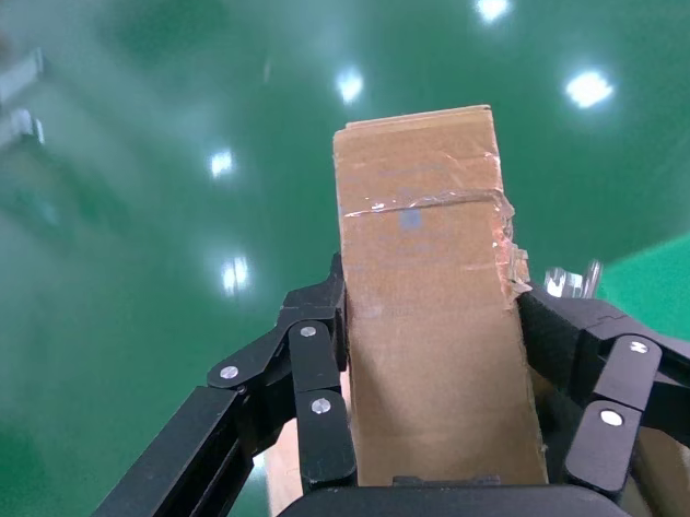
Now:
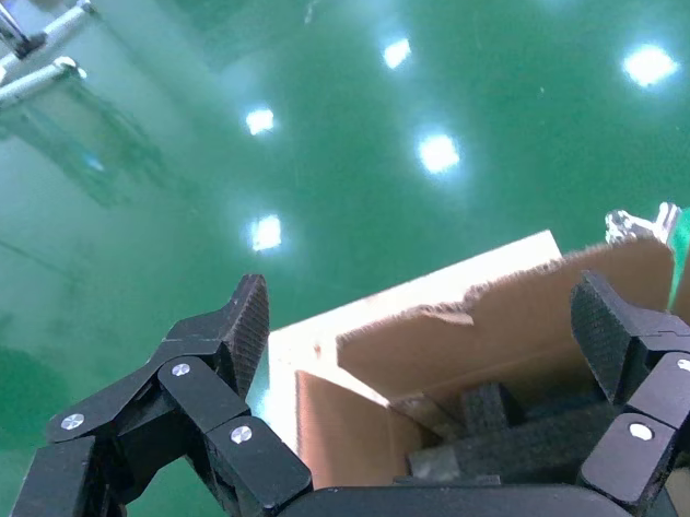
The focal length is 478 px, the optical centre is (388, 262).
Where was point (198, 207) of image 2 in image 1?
[159, 253]
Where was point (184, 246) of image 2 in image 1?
[148, 291]
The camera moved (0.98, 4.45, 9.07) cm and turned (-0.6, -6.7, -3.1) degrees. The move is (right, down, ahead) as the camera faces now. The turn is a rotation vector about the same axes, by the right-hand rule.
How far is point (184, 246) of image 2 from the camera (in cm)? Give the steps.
Match in image 1: (148, 291)
Lens distortion: small
Corrected for the turn = (148, 291) rotated by (0.6, 6.7, 3.1) degrees = (213, 274)
Disparity in x = 213 - 184 = 29 px
Pixels from centre = 213 - 388 = -175 px
Depth = (focal length × move right - pixels from centre × move ahead) / disparity = (478 × 0.98 - (-175) × 9.07) / 29 = (468.44 - (-1587.25)) / 29 = 2055.69 / 29 = 70.9 cm
